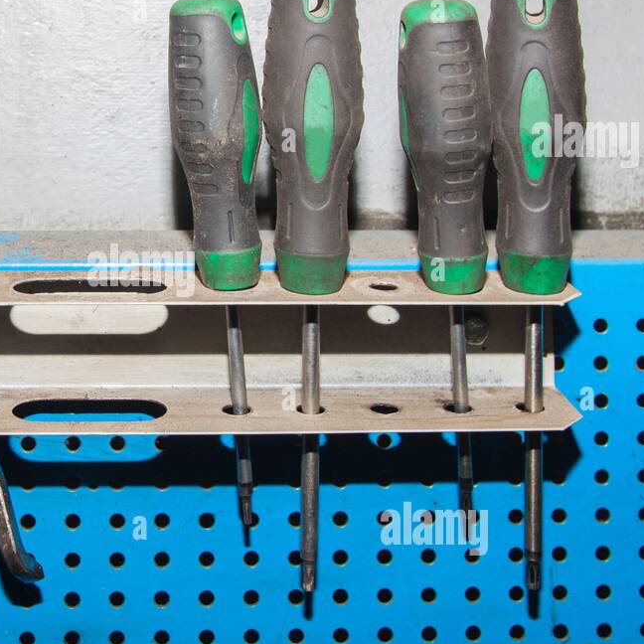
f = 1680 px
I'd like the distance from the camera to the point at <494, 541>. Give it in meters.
0.612 m.
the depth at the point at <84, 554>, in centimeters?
61.2 cm.
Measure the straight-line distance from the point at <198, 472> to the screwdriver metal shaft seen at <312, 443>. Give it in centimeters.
4.8 cm.
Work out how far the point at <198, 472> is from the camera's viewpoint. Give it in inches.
24.0 in.
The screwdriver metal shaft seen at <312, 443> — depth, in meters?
0.583 m.
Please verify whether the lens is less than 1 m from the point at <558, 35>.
Yes.
